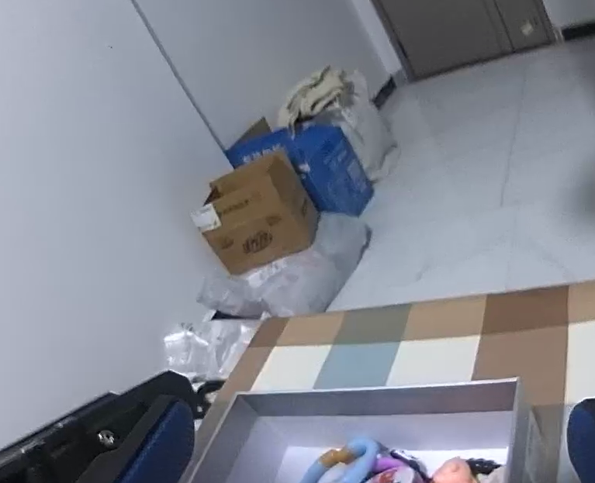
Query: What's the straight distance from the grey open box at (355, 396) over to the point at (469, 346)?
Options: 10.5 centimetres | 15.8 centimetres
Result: 10.5 centimetres
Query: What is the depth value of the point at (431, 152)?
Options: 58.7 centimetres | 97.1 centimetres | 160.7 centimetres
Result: 160.7 centimetres
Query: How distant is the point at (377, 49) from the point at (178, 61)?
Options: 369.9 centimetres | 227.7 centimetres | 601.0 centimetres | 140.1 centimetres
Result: 140.1 centimetres
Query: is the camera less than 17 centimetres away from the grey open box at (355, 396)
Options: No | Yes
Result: No
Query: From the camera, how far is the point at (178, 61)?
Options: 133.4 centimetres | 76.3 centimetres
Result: 133.4 centimetres
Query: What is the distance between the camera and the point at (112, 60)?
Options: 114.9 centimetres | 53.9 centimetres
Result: 114.9 centimetres
